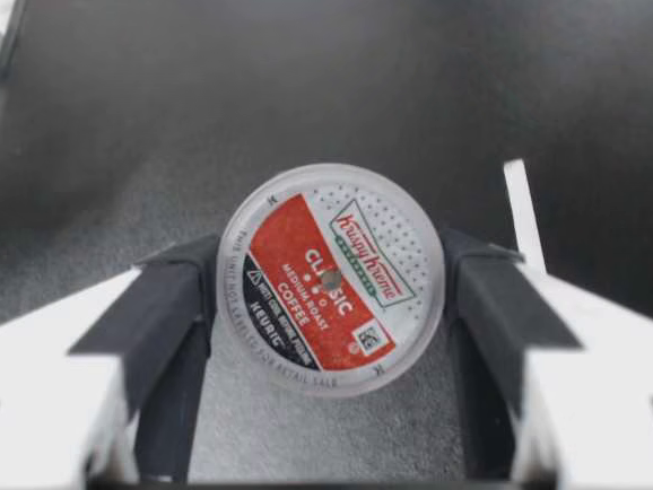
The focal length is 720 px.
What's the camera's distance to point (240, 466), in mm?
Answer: Point (240, 466) sits about 295 mm away.
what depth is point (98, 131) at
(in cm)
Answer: About 41.7 cm.
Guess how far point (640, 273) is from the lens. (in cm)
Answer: Roughly 29.0 cm from the viewpoint.
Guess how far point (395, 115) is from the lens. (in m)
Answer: Somewhere near 0.365 m.
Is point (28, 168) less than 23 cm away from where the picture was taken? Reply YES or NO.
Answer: NO
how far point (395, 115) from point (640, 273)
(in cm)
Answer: They're about 14.1 cm apart.
